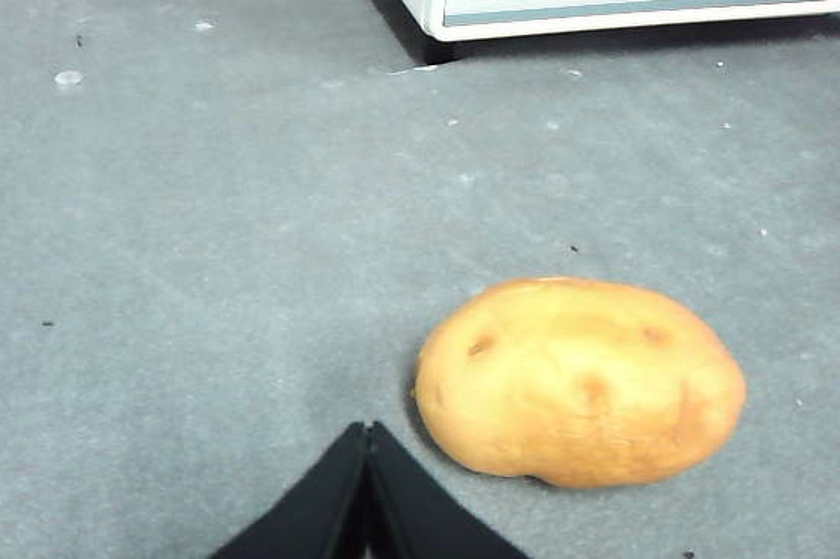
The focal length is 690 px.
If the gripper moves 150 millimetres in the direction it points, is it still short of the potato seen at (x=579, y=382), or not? No
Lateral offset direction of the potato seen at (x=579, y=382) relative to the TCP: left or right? right
